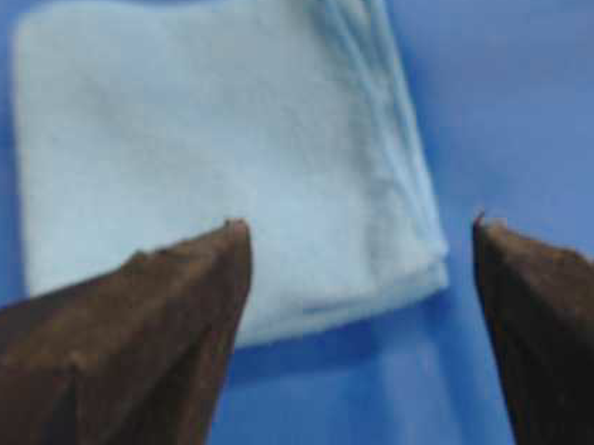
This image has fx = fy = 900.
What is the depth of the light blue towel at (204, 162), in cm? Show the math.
Actual span ~ 14.8 cm
Edge pixels: (22, 203), (414, 116)
Span in pixels = sqrt((414 - 22)**2 + (203 - 116)**2) = 402 px
Distance from the camera = focal length * actual span / span in pixels = 900 * 14.8 / 402 = 33.1 cm
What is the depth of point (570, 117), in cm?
34.9
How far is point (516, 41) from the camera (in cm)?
36.3
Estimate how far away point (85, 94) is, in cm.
35.1
